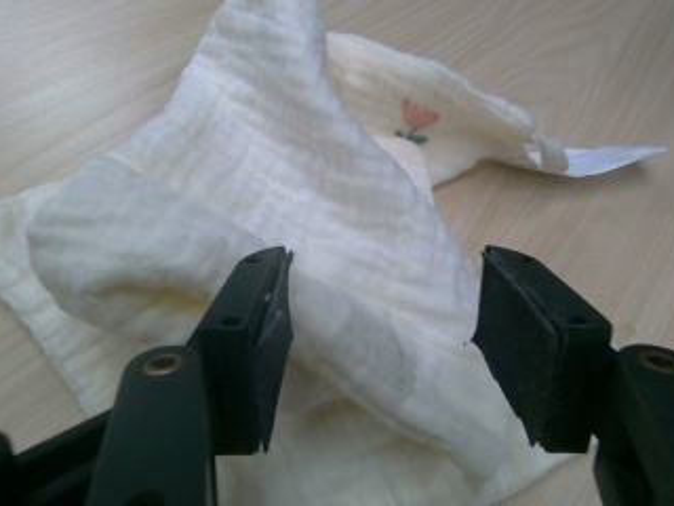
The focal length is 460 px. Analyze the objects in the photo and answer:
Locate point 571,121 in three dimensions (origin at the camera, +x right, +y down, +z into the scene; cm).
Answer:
(12.6, -7.0, 24.2)

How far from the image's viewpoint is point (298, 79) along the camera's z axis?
0.140 meters

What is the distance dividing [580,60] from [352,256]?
0.238 metres

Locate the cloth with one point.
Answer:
[298, 241]

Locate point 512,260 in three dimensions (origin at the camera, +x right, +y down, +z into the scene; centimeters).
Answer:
(3.5, 0.1, 9.0)

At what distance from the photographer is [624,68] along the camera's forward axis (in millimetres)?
280

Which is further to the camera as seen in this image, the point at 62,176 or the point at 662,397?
the point at 62,176

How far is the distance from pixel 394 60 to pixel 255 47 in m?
0.058

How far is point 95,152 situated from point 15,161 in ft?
0.093

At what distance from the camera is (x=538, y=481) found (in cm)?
14.2

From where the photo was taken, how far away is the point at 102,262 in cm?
9.9

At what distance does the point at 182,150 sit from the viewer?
0.142m

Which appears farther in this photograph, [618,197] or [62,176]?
[618,197]

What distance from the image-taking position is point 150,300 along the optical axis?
10.3cm

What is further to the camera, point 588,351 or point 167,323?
point 167,323

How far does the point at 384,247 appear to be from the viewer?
0.434 feet

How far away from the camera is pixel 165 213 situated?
0.339ft

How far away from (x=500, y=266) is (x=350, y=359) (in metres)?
0.037
